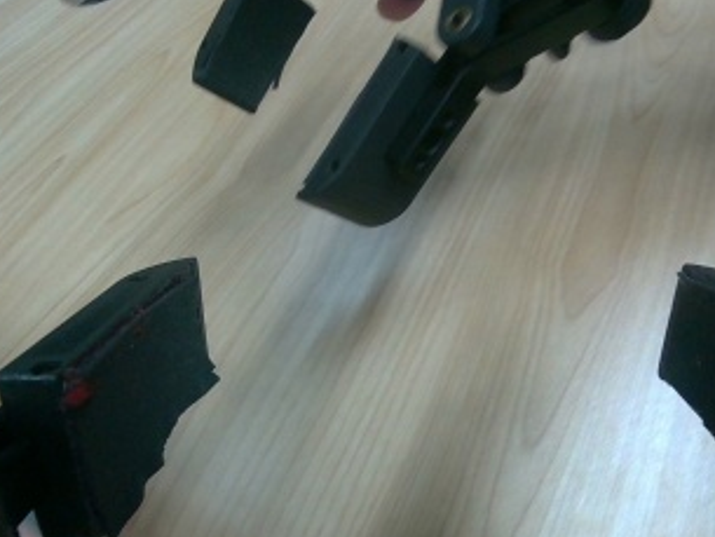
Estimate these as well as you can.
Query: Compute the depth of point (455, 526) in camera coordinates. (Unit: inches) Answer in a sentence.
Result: From the viewpoint of this photo, point (455, 526) is 6.9 in away.
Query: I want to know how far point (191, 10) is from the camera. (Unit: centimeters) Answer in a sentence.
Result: The z-distance from the camera to point (191, 10) is 35.1 cm.
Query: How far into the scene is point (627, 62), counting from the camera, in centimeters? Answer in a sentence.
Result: From where the picture was taken, point (627, 62) is about 28.1 cm away.
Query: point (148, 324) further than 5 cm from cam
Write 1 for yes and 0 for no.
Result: 1
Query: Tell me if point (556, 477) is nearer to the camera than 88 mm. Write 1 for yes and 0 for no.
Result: 0
